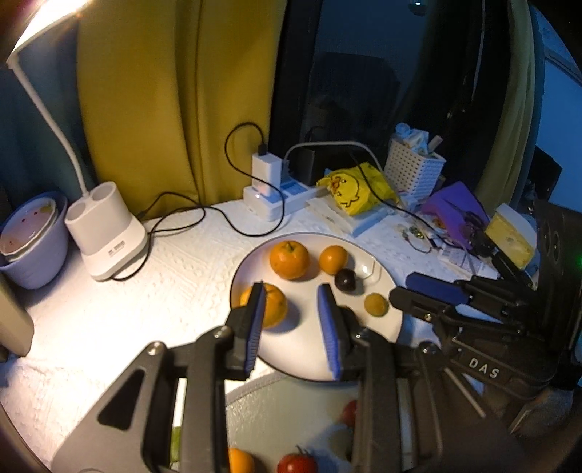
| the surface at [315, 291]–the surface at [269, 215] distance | 0.139 meters. |
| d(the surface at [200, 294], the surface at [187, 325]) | 0.040 meters. |
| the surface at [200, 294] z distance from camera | 0.225 meters. |
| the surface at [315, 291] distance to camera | 0.241 meters. |
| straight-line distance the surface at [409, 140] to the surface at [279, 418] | 0.469 meters. |
